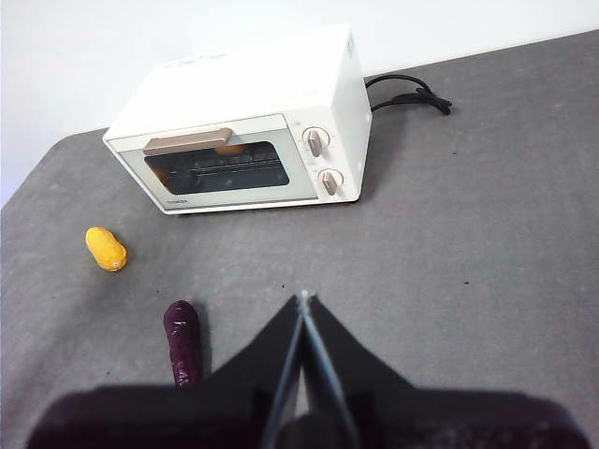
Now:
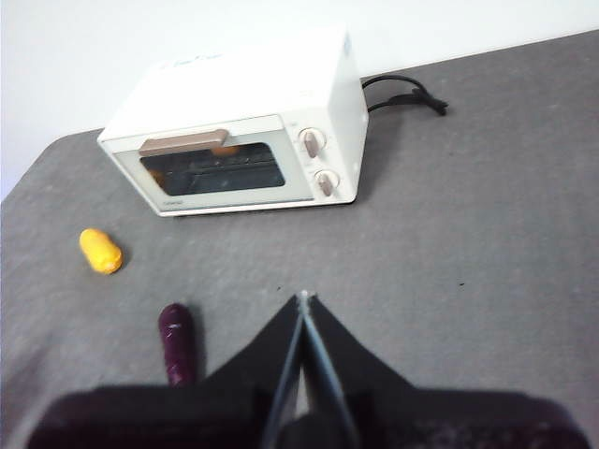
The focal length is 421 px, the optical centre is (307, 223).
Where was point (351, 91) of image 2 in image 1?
[354, 90]
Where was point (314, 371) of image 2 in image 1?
on the gripper
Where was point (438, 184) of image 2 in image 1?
[442, 183]
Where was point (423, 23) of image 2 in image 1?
[427, 22]
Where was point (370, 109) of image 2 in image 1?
[373, 109]
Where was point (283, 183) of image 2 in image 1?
[287, 182]
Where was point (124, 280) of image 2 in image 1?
[129, 277]
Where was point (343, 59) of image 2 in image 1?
[348, 58]
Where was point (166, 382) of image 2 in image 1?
[171, 378]
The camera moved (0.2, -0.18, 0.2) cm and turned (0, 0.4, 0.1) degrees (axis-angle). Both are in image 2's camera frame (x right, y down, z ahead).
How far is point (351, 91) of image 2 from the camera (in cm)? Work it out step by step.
Same point in image 1: (354, 90)
Lens distortion: small
Without the rotation = (354, 90) rotated by (0, -0.4, -0.1) degrees = (351, 90)
Disparity in y = 90 - 91 = -1 px, too small to triangulate
Depth by eye: about 62.7 cm
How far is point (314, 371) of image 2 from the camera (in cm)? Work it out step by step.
Same point in image 1: it moves with the camera, so can't triangulate
Depth by eye: about 10.4 cm
